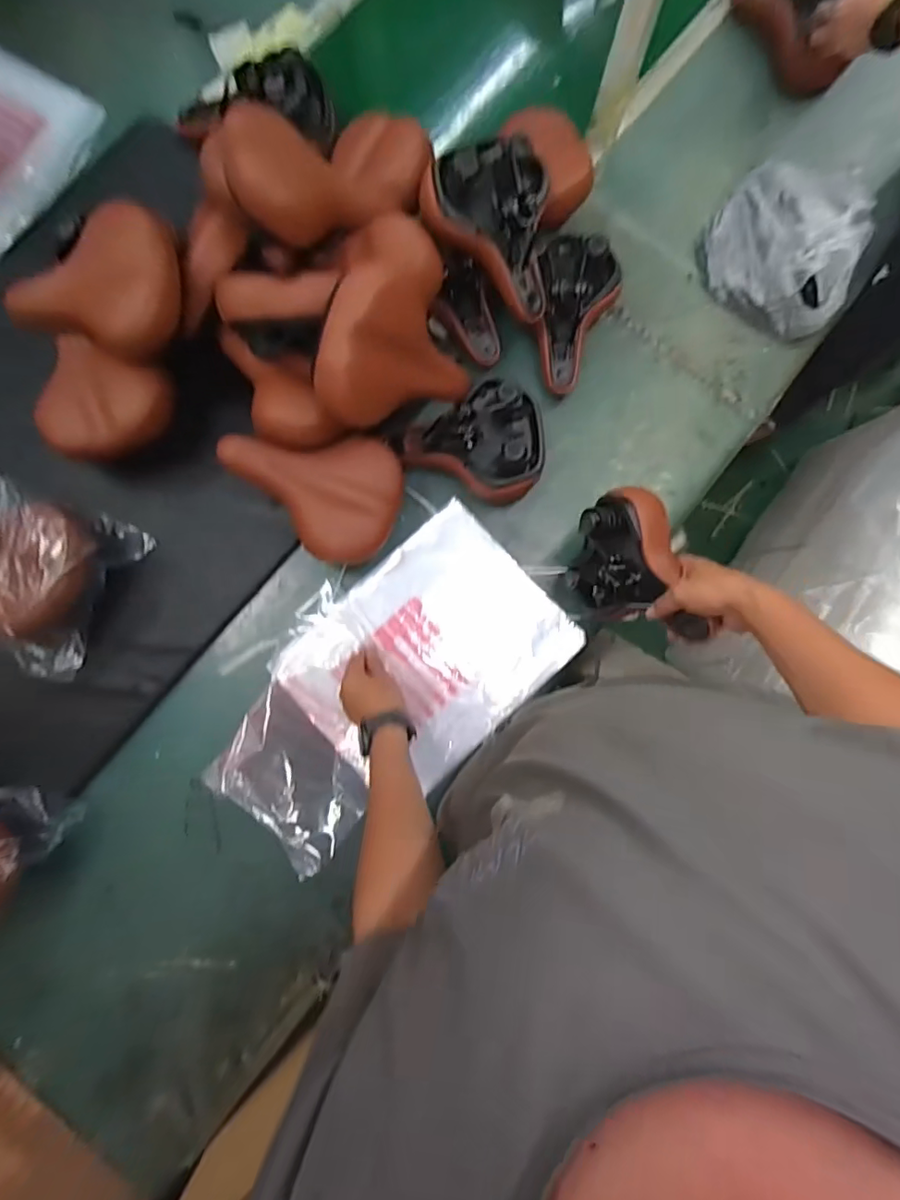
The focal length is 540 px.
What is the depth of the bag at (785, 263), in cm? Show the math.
Opposite edges: (850, 173), (752, 325)
Physical size: about 29.8 cm
Size in pixels = sqrt((850 - 752)^2 + (325 - 173)^2) = 181 px
Depth = focal length * physical size / size in pixels = 540 * 29.8 / 181 = 88.9 cm
